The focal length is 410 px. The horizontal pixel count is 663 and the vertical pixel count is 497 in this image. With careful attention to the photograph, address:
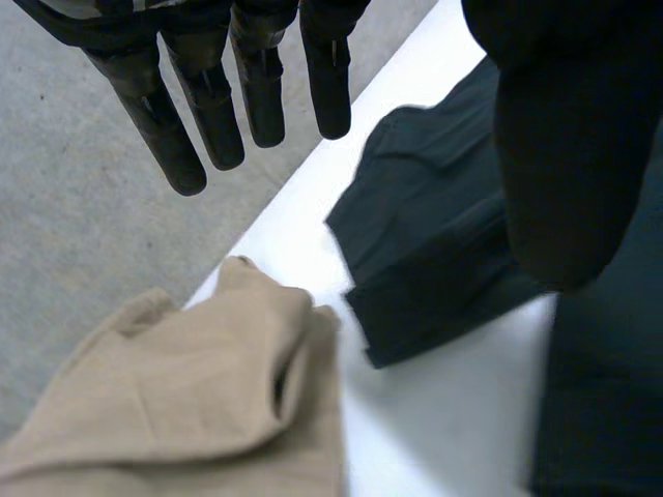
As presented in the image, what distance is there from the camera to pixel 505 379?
0.659 ft

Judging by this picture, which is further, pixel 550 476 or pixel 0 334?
pixel 0 334

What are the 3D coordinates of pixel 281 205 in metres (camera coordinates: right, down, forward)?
(-0.077, -0.070, 0.613)

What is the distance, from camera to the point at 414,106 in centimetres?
45.7

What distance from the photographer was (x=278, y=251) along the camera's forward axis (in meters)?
0.50

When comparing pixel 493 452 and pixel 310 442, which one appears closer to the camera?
pixel 493 452

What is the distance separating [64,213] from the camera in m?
0.55

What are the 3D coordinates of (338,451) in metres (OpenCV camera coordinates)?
(0.003, 0.117, 0.236)

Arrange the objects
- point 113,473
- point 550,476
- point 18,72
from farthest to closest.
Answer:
point 18,72
point 113,473
point 550,476

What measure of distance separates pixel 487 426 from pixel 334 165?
1.390 ft

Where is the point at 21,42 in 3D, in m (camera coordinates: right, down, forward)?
(-0.383, -0.258, 0.498)

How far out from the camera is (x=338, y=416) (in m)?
0.26

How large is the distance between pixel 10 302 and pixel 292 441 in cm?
50.3

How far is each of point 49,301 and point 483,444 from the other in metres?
0.59

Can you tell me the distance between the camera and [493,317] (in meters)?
0.23

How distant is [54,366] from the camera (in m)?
0.57

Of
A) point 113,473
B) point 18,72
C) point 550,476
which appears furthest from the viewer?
point 18,72

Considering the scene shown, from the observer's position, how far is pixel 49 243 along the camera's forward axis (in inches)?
21.48

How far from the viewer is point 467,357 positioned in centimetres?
22.2

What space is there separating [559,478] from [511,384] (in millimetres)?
47

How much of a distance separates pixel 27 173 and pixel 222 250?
0.27 metres

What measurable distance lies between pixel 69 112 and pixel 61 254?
0.625 feet

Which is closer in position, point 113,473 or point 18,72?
point 113,473
